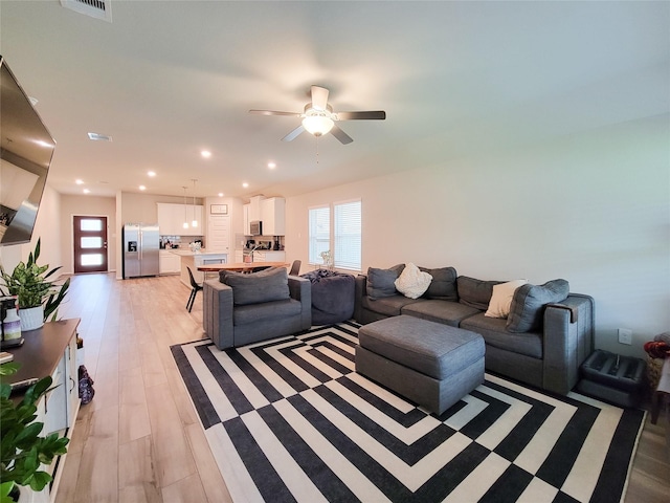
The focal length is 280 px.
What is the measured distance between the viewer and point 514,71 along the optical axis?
2.18 m

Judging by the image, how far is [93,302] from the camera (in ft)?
17.6

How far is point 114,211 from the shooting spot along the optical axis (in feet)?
31.0

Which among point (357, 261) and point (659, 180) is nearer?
point (659, 180)

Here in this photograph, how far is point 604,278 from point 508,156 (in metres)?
1.68

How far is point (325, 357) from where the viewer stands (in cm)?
303

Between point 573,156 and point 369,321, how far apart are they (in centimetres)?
303

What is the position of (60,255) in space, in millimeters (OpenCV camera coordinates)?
(-8333, 111, 8508)

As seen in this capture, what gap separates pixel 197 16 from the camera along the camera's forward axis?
1.65 m

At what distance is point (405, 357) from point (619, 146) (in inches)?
115

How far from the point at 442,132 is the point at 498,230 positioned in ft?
4.66

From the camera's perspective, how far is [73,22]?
1715 mm

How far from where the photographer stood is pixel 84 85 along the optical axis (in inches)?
95.0

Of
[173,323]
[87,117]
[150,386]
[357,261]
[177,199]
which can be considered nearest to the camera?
[150,386]

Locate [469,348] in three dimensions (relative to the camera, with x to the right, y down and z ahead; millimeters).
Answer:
(1089, 784, 2271)

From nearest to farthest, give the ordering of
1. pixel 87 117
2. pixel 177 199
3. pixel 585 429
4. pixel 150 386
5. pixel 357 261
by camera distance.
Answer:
pixel 585 429, pixel 150 386, pixel 87 117, pixel 357 261, pixel 177 199

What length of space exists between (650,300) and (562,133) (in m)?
1.82

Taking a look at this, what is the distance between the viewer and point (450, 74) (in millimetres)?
2227

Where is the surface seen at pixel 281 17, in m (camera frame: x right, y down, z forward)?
(-0.32, -1.38, 1.66)

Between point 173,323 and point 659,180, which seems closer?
point 659,180

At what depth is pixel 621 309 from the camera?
2719mm

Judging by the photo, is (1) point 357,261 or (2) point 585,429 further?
(1) point 357,261

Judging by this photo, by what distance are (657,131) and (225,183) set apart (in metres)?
7.13
